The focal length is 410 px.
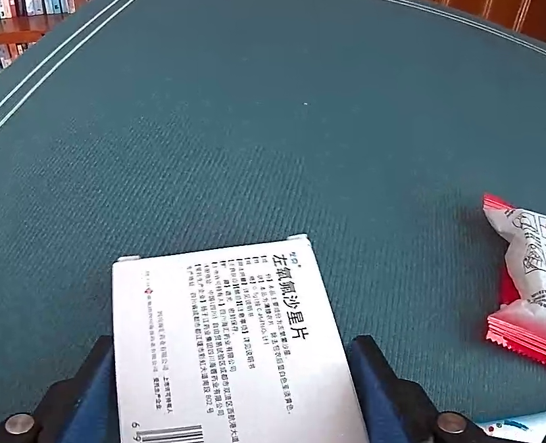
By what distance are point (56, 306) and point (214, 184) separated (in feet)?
0.267

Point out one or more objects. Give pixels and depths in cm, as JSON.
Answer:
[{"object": "white medicine box", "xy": [243, 405], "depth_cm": 9.6}, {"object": "red-and-white snack packet", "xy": [543, 294], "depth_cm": 12.0}]

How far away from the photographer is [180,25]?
26.7 cm

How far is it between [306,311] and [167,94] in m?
0.151

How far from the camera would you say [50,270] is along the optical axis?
0.446 ft

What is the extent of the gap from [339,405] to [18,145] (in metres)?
0.191

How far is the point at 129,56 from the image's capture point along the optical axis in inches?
9.32

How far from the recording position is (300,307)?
0.116 metres

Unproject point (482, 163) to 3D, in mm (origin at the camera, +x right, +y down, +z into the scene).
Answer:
(115, -32, 200)

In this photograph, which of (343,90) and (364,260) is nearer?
(364,260)

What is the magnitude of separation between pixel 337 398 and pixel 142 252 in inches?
3.49

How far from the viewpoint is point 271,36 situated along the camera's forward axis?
263 millimetres

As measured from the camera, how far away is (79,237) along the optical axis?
0.147 meters

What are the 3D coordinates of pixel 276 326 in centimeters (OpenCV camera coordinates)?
(0.1, 3.0, 11.2)

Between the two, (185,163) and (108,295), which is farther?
(185,163)

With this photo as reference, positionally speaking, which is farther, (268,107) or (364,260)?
(268,107)

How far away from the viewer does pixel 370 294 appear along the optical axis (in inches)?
5.66

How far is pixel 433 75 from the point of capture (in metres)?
0.254
